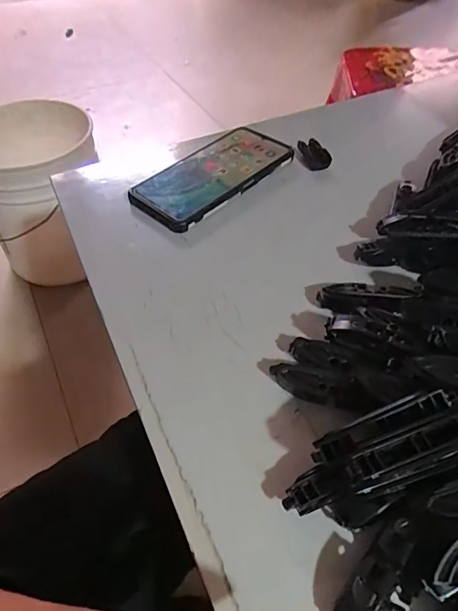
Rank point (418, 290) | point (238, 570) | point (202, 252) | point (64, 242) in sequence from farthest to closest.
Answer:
point (64, 242) > point (202, 252) > point (418, 290) > point (238, 570)

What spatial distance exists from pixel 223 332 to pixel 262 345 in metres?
0.031

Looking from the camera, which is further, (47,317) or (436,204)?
(47,317)

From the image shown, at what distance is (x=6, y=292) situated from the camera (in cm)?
128.3

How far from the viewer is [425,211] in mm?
380

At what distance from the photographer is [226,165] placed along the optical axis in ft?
1.551

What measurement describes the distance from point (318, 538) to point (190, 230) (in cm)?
27.1

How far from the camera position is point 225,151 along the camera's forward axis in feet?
1.569

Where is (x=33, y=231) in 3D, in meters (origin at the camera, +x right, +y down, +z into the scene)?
(-0.452, -0.170, 1.037)

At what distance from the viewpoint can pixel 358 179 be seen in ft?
1.531

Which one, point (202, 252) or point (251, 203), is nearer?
point (202, 252)

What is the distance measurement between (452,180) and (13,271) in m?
1.152

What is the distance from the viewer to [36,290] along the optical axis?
1.232m

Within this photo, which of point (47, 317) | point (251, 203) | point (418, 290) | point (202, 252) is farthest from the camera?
point (47, 317)

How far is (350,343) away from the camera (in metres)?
0.299

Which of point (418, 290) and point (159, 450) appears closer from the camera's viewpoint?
point (159, 450)

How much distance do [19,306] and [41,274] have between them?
6.38 inches

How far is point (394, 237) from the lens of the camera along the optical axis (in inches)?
14.94

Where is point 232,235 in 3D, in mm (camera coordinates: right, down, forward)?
(3, -63, 412)

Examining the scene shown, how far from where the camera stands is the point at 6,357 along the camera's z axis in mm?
1252

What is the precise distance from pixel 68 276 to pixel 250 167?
82.5cm

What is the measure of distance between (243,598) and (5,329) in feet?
4.057

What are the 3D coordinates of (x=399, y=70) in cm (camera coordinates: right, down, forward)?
(34.1, -46.8, 92.8)
